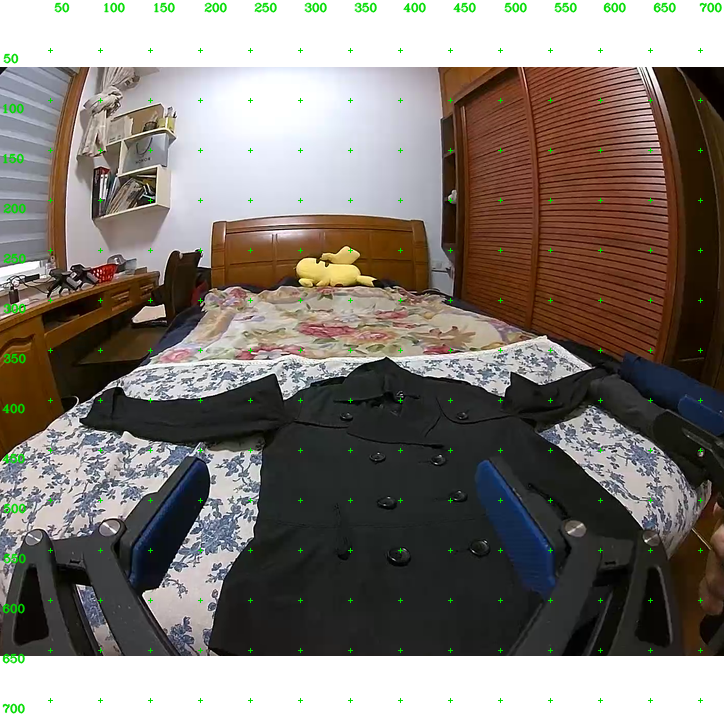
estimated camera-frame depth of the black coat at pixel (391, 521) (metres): 0.32
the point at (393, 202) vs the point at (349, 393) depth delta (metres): 1.33
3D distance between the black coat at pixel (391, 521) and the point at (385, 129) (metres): 2.26
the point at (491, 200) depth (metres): 1.41
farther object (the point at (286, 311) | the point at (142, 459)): point at (286, 311)
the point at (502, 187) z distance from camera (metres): 1.29
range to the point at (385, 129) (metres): 1.74
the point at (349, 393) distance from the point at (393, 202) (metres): 1.76
